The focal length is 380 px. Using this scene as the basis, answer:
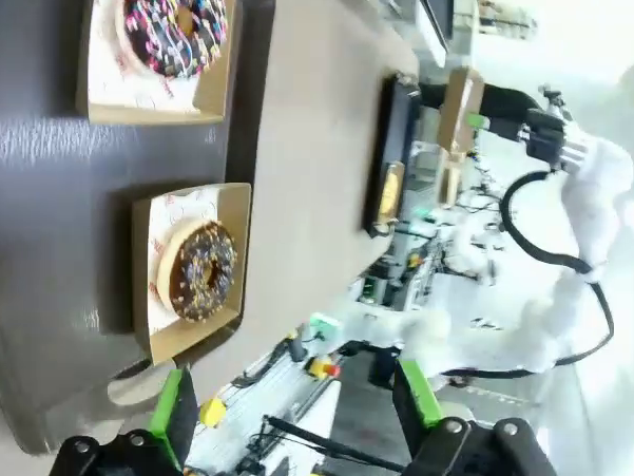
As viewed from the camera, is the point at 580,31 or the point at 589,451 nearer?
the point at 589,451

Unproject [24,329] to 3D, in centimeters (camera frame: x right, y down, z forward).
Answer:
(-20.2, 6.2, 20.5)

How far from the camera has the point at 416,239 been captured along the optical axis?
278.5cm

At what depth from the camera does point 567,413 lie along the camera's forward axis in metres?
2.679

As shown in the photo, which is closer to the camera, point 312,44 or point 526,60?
point 312,44

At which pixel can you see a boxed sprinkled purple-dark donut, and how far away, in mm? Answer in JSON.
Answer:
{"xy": [174, 25], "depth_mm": 223}

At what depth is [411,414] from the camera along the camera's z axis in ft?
0.369

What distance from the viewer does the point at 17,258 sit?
0.639 feet

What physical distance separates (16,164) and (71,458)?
0.194 m

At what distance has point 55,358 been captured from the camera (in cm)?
23.3

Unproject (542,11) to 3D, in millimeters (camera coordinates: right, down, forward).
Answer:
(2664, -2673, 3377)

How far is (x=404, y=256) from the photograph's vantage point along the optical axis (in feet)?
9.042

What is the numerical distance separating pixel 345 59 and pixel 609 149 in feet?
1.717

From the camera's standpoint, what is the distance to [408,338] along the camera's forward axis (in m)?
1.018

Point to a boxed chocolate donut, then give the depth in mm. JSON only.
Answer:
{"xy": [203, 268], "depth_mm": 329}

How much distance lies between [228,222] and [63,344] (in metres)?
0.199

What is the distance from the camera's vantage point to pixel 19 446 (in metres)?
0.182

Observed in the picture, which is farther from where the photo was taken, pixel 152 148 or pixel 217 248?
pixel 217 248

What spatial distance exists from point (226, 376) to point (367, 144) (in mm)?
553
